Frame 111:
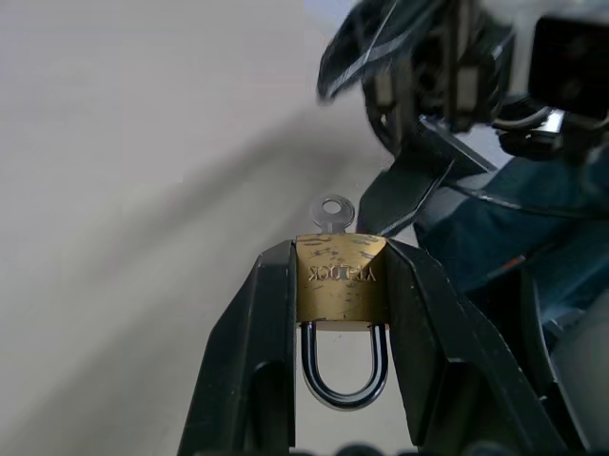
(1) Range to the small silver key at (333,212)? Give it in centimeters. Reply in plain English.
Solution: 12.2cm or so.
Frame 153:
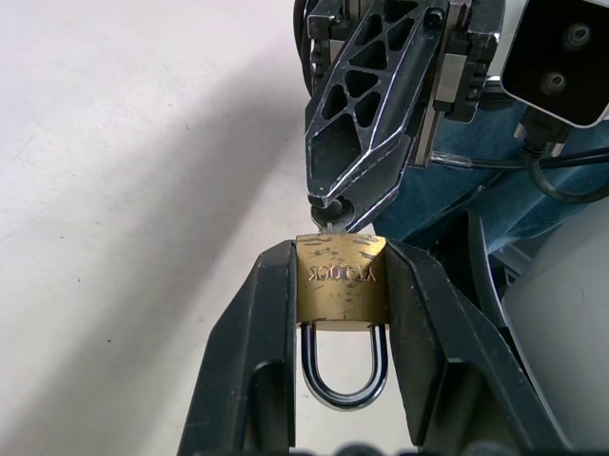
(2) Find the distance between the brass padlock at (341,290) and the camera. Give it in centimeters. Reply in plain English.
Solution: 9.2cm, roughly.
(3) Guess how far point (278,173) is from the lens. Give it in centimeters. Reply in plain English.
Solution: It's 30.7cm away.
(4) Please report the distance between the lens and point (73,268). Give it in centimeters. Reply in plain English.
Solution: 18.7cm, roughly.
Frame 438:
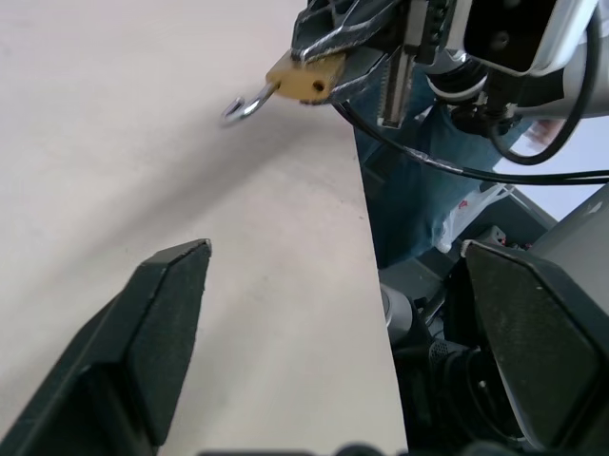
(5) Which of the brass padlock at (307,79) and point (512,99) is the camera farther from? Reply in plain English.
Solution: Point (512,99) is the farther one.
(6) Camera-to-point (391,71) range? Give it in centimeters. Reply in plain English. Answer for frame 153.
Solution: Roughly 10.2cm from the viewpoint.
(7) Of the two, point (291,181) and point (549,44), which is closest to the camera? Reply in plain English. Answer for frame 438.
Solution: Going with point (549,44).
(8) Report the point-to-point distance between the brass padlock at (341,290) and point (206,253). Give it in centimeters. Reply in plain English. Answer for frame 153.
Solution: Around 15.7cm, point to point.
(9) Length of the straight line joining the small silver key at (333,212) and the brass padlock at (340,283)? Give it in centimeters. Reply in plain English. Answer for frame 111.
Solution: My estimate is 3.8cm.
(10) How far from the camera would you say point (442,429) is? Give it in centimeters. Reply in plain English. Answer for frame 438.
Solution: Approximately 34.8cm.
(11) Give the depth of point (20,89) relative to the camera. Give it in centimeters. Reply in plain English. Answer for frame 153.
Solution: Close to 22.7cm.
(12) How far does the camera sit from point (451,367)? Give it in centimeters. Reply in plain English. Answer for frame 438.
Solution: Roughly 37.6cm.
